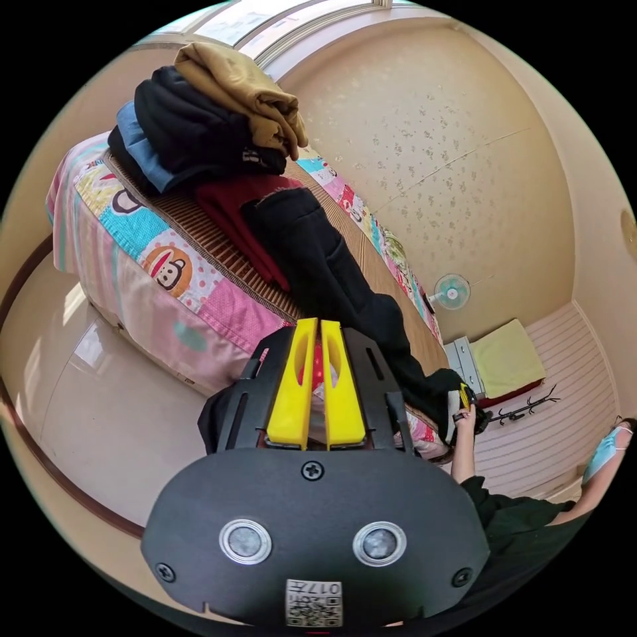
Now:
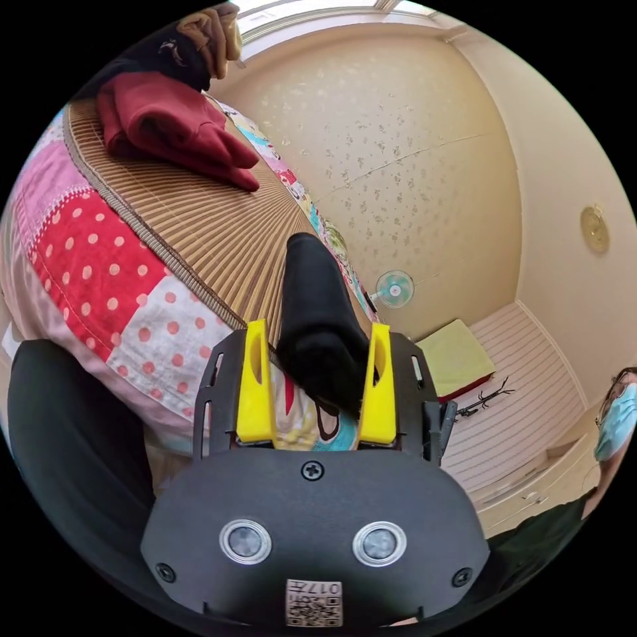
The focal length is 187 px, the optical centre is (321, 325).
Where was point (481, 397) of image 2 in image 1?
[529, 403]
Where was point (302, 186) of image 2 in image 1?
[361, 199]
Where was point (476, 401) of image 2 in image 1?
[523, 406]
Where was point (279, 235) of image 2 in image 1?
hidden
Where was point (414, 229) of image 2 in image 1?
[469, 232]
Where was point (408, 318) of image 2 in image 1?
[465, 319]
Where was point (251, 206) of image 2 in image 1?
hidden
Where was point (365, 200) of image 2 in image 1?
[420, 208]
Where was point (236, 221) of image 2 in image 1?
hidden
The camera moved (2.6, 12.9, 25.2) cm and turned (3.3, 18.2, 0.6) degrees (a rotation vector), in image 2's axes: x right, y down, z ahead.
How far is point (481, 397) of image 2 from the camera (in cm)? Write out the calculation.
Match in image 1: (529, 403)
Lens distortion: too large to triangulate
Depth ≈ 198.2 cm
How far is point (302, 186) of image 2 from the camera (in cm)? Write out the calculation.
Match in image 1: (361, 199)
Lens distortion: too large to triangulate
Depth ≈ 150.1 cm
